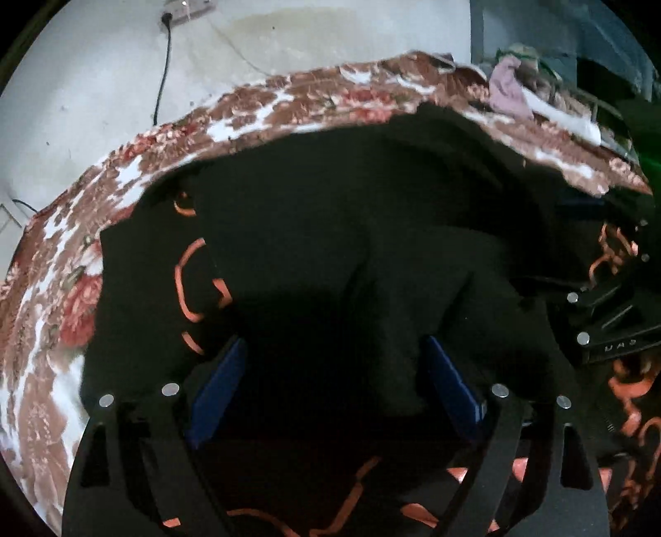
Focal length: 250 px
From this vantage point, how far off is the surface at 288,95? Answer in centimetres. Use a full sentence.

In this image, the depth of the surface at 288,95 is roughly 57.7 cm.

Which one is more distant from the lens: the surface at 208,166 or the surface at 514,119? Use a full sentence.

Between the surface at 208,166 and the surface at 514,119, the one lying at greater depth is the surface at 514,119.

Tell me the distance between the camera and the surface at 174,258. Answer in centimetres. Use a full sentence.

In camera coordinates, the surface at 174,258 has a depth of 20.5 cm.

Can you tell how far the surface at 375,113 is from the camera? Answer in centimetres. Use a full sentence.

The surface at 375,113 is at a depth of 47.7 cm.

